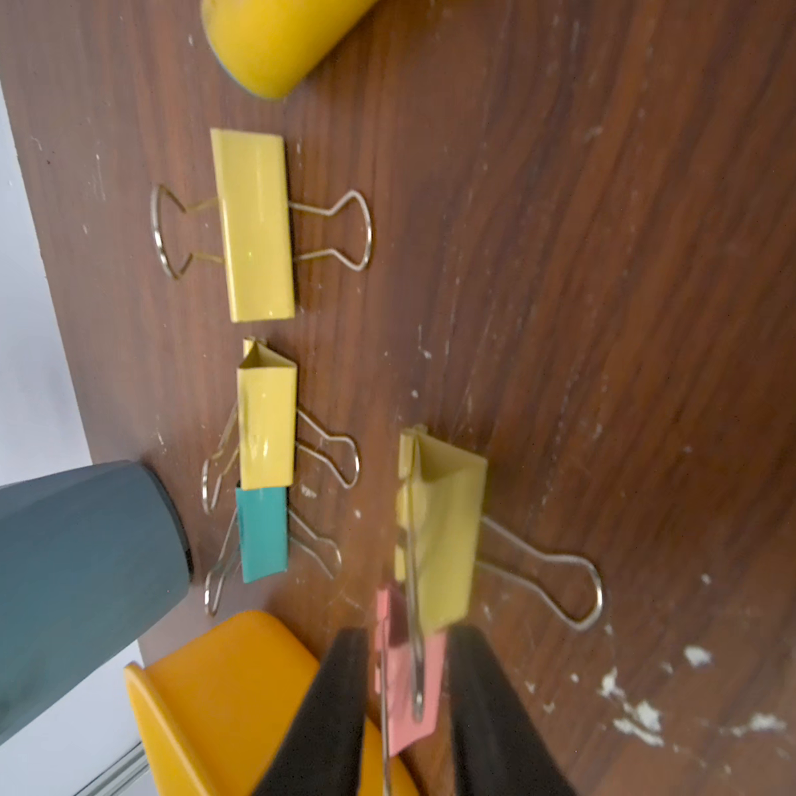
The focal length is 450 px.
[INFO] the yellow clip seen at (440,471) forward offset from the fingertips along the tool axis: 34mm.
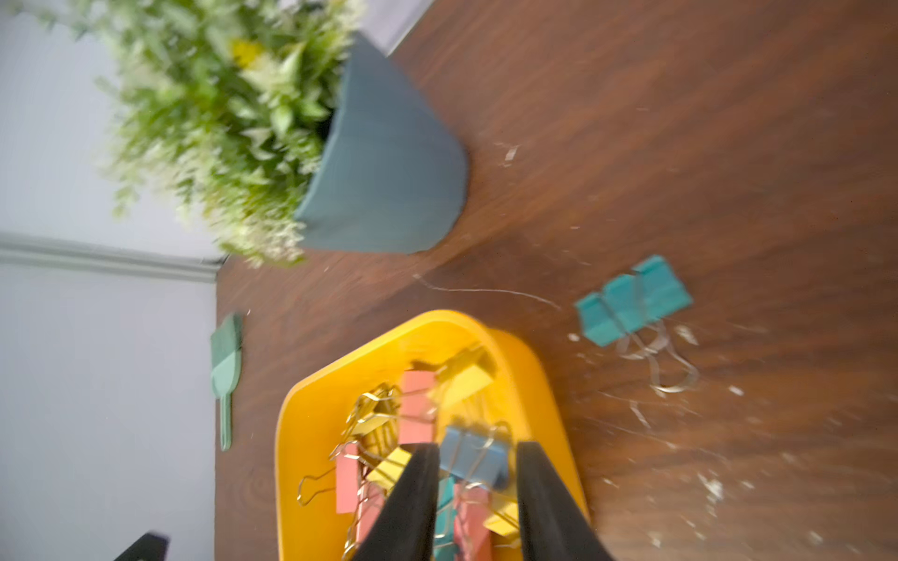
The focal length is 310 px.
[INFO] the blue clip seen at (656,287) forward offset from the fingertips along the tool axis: 79mm.
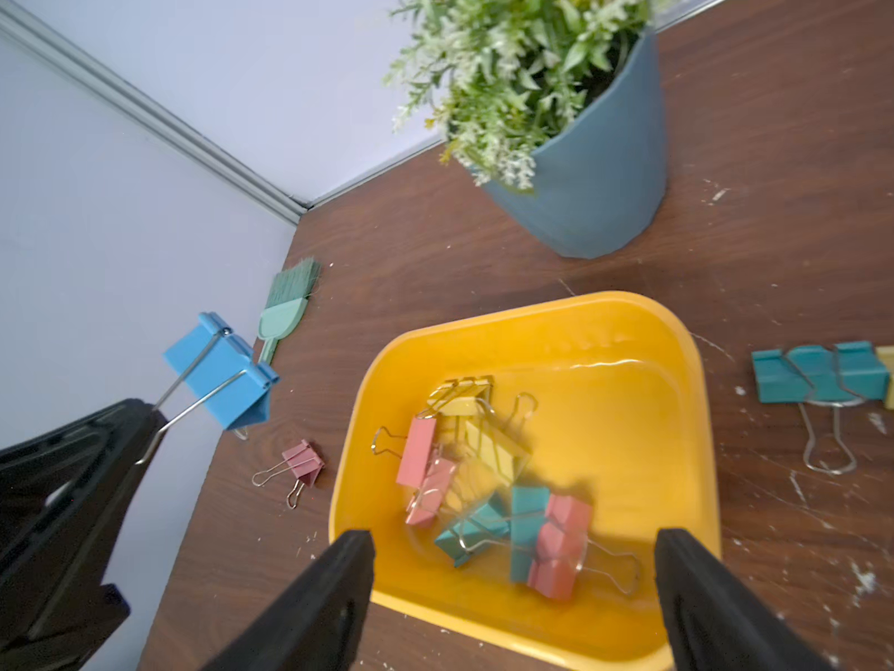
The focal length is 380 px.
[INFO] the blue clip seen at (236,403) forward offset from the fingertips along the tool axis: 71mm.
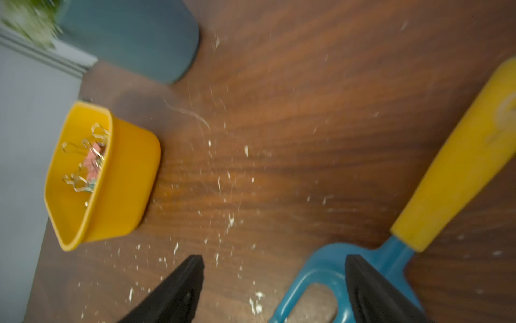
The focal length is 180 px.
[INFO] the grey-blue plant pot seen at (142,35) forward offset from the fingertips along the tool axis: 183mm.
